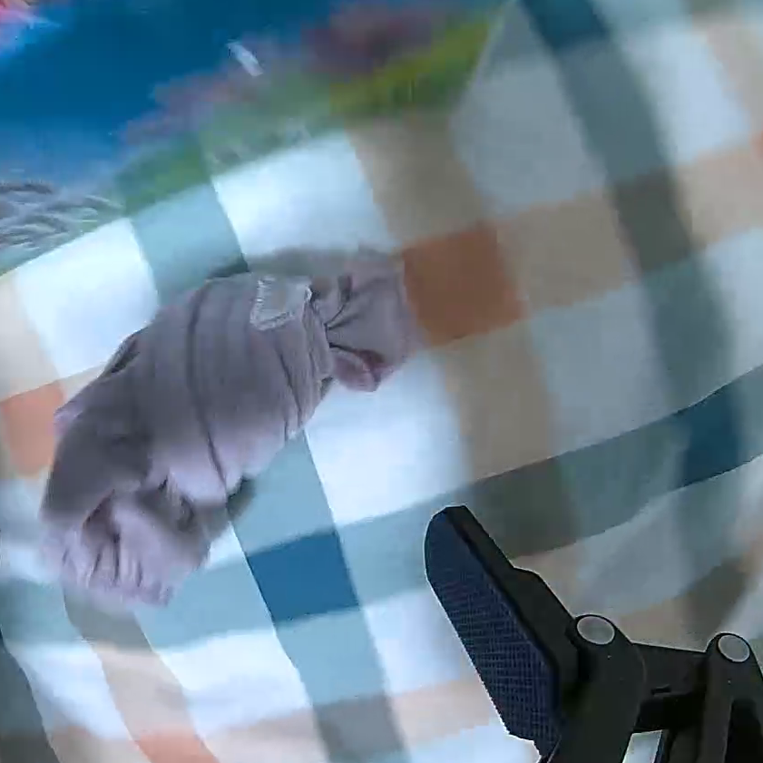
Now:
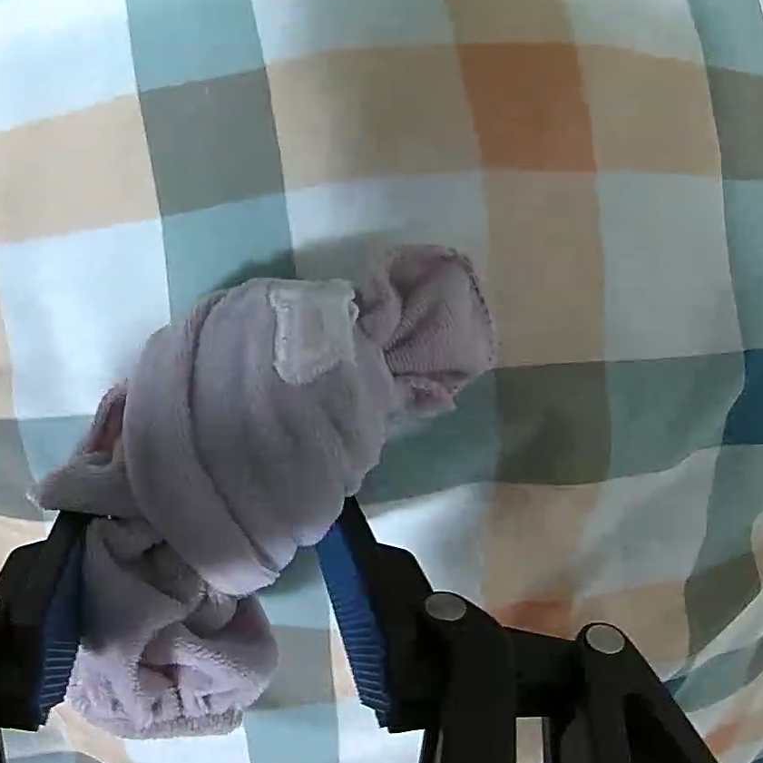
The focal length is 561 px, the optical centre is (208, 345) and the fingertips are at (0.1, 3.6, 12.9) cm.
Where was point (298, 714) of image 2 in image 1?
out of view
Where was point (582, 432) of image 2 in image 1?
[552, 511]
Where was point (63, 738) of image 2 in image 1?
out of view
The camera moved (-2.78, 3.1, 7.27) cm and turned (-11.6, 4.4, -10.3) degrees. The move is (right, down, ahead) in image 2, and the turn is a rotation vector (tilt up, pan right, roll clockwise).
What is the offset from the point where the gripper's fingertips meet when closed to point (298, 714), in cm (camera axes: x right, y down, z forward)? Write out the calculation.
Match in image 1: out of view, so can't triangulate
Estimated depth ≈ 14.2 cm
Right of the camera ≈ 2.7 cm
Down from the camera ≈ 11.2 cm
From the fingertips = (right, down, depth) - fingertips = (2.7, 11.2, 14.2) - (0.1, 3.6, 12.9) = (2.6, 7.6, 1.3) cm
Between the fingers? no
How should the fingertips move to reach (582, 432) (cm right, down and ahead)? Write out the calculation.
Match in image 1: (552, 511)
Lens distortion: too large to triangulate
Estimated depth ≈ 11.0 cm
Right of the camera ≈ 8.9 cm
Down from the camera ≈ 2.0 cm
From the fingertips = (right, down, depth) - fingertips = (8.9, 2.0, 11.0) - (0.1, 3.6, 12.9) = (8.8, -1.6, -1.9) cm
Between the fingers? no
